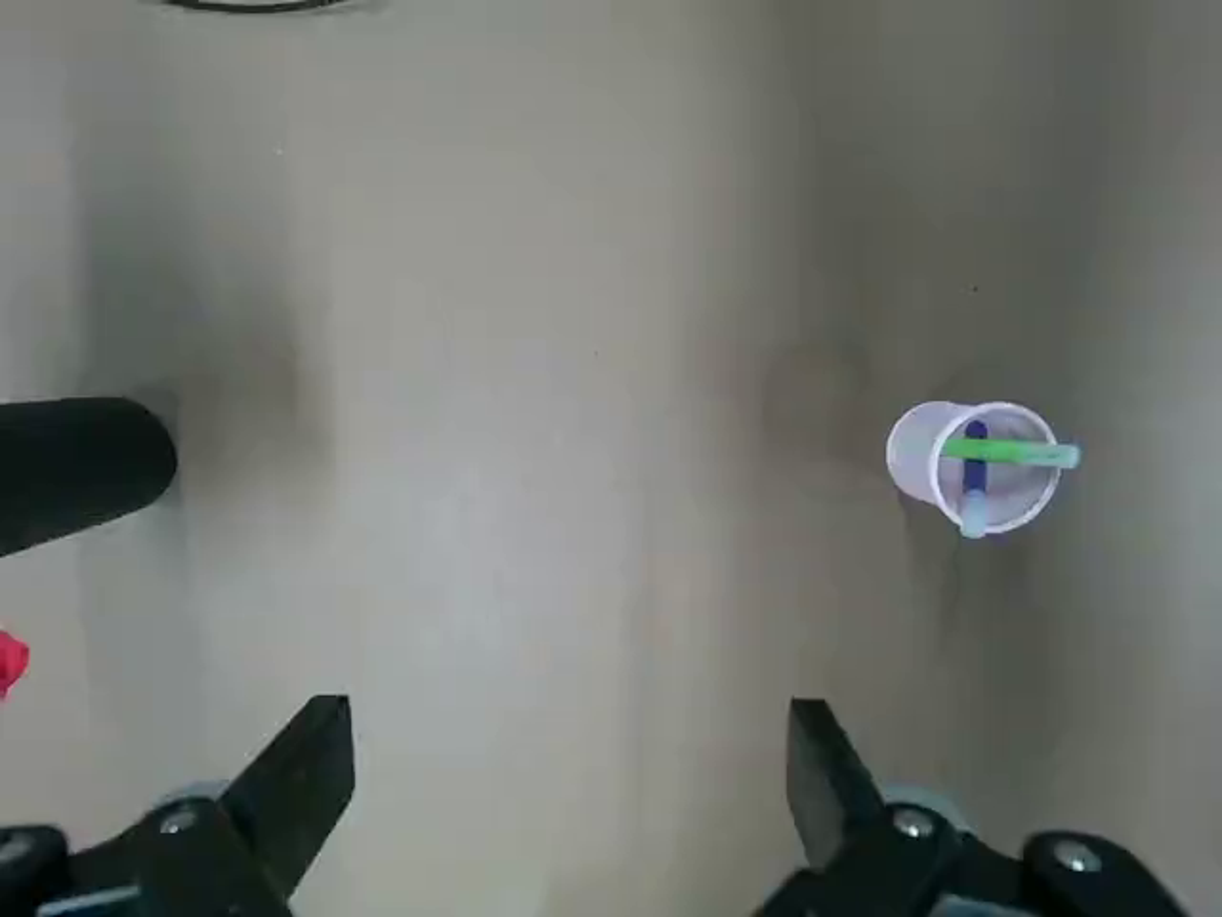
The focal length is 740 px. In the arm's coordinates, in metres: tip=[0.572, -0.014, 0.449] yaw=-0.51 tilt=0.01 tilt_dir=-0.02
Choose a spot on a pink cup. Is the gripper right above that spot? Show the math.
Pink cup: pixel (923, 455)
Going straight down, the gripper lands at: (608, 464)
Gap right in the image ~ 0.226 m
Gap up in the image ~ 0.013 m
Image right, in the arm's axes = (cos(yaw), sin(yaw)) = (cos(-0.51), sin(-0.51)) = (0.873, -0.488)
Image up, in the arm's axes = (-sin(yaw), cos(yaw)) = (0.488, 0.873)
Move = gap right * image right + gap up * image up = 0.226 * (0.873, -0.488) + 0.013 * (0.488, 0.873) = (0.204, -0.099) m
Target = tip + move = (0.572, -0.014) + (0.204, -0.099) = (0.776, -0.113) m
Distance to move = sqrt(0.204**2 + (-0.099)**2) = 0.227 m
Lined up (within 0.02 m)? 0.227 >= 0.02, so no
